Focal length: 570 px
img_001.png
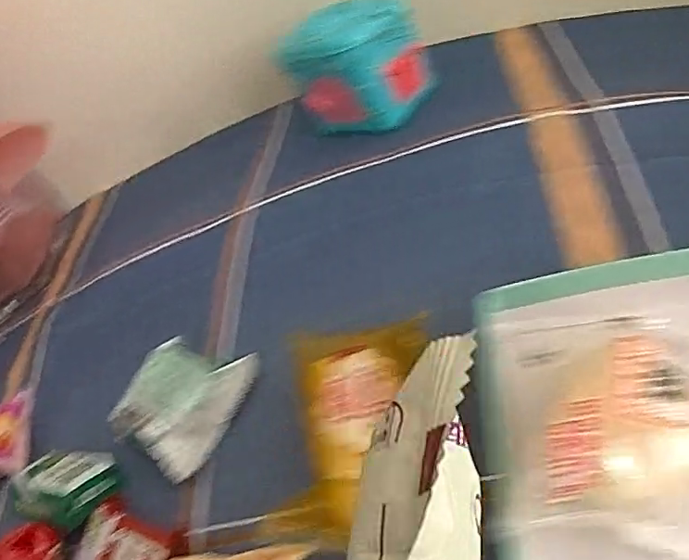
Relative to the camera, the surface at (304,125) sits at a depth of 46.7 cm.
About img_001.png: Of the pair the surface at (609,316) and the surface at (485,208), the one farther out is the surface at (485,208).
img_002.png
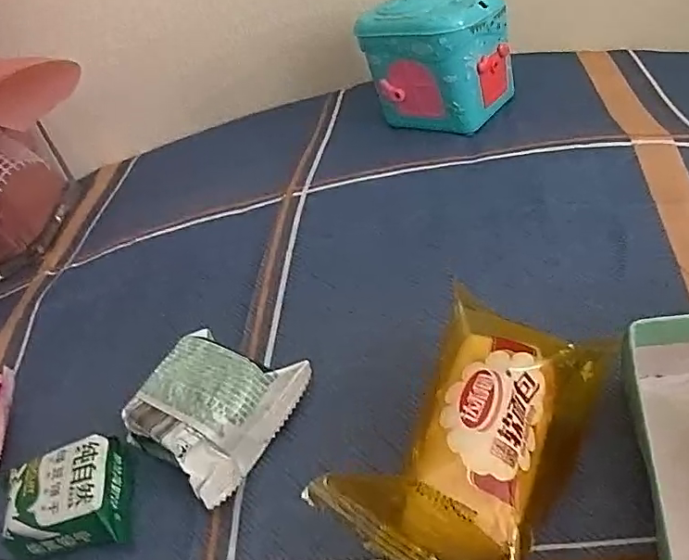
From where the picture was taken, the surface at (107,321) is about 33.0 cm away.
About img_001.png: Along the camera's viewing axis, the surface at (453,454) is 9.0 cm out.
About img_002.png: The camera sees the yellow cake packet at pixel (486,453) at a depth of 14.2 cm.
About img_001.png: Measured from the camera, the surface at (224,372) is 28.3 cm away.
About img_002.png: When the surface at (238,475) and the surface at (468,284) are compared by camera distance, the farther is the surface at (468,284).
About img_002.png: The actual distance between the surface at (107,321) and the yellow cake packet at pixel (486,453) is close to 26.3 cm.
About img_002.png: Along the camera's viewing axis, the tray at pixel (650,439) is 14.7 cm out.
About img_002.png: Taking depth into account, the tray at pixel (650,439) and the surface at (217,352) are 17.4 cm apart.
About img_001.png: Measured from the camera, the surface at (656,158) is 28.4 cm away.
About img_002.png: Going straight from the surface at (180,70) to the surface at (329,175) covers 21.9 cm.
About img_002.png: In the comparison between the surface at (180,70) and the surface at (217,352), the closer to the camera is the surface at (217,352).
